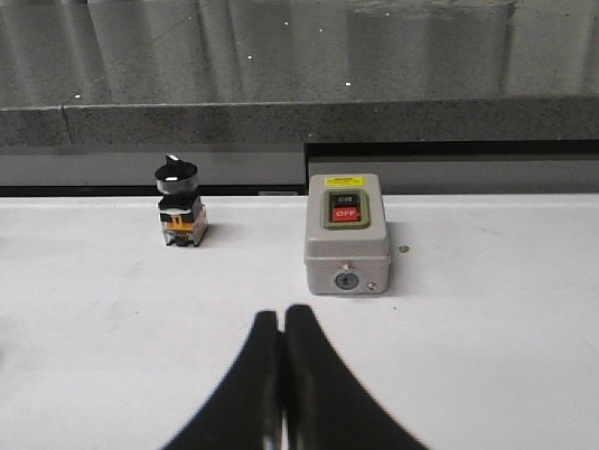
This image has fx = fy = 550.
[request] Which one's further back, the point at 479,339 or the point at 260,122?
[reply] point at 260,122
[request] Which one's further back, the point at 471,146 or the point at 325,226?
[reply] point at 471,146
[request] 0.29m: is the point at 505,151 farther than that from the camera?
[reply] Yes.
[request] How far is the point at 82,227 from where the picture was taken? (in m) Round it. Just the number.
[reply] 0.50
[request] Work out how far the point at 293,214 is from the camera's viewpoint. (in m) Round it. Just the number.
[reply] 0.51
[request] what is distance between the point at 260,122 and the point at 479,339
(in m) Round it. Just the number.
[reply] 0.26
